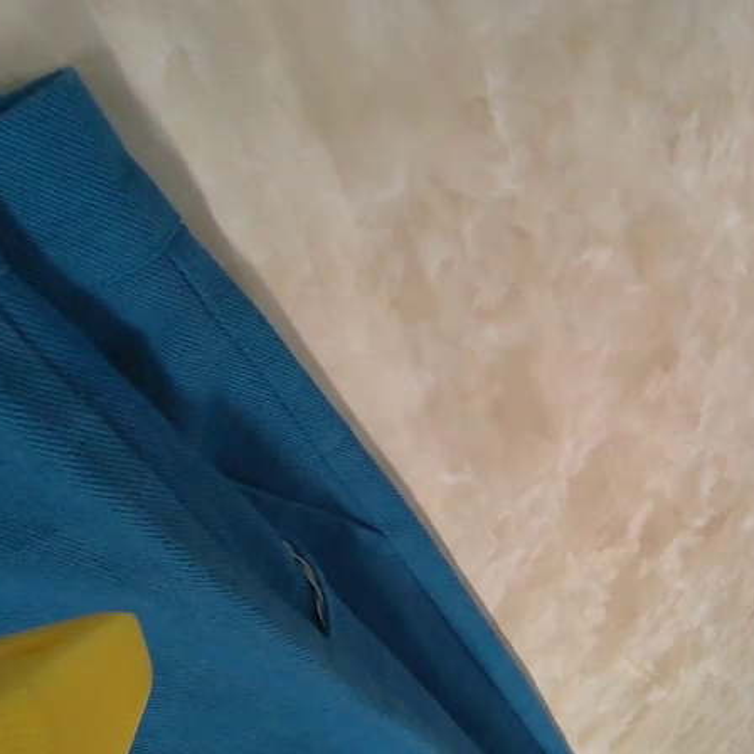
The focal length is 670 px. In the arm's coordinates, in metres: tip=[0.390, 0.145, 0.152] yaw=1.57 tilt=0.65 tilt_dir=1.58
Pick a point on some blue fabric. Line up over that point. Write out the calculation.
Blue fabric: at (150, 463)
Spot straight below the gripper: (207, 373)
Error right in the image ≈ -0.023 m
Error up in the image ≈ -0.011 m
Image right, in the arm's axes = (cos(yaw), sin(yaw)) = (cos(1.57), sin(1.57)) = (0.001, 1.000)
Image up, in the arm's axes = (-sin(yaw), cos(yaw)) = (-1.000, 0.001)
Move = error right × image right + error up × image up = -0.023 × (0.001, 1.000) + (-0.011) × (-1.000, 0.001) = (0.011, -0.023) m
Goal = tip + move = (0.390, 0.145) + (0.011, -0.023) = (0.401, 0.122) m
Distance to move = √(0.011² + (-0.023)²) = 0.025 m
Lined up to begin with (within 0.02 m)? 0.025 ≥ 0.02, so no
